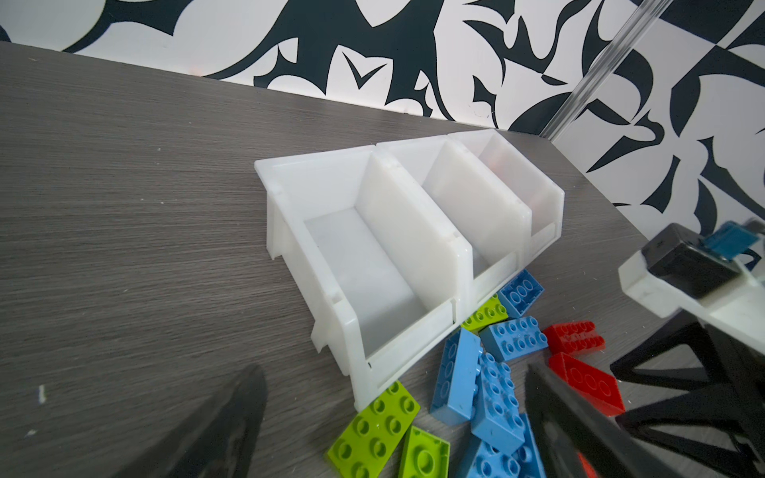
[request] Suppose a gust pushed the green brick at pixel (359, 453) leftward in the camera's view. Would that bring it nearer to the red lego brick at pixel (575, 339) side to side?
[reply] no
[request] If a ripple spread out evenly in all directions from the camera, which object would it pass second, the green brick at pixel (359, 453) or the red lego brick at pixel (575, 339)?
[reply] the red lego brick
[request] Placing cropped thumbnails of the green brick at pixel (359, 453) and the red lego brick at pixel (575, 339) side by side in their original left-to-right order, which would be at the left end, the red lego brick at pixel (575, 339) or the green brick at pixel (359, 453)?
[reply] the green brick
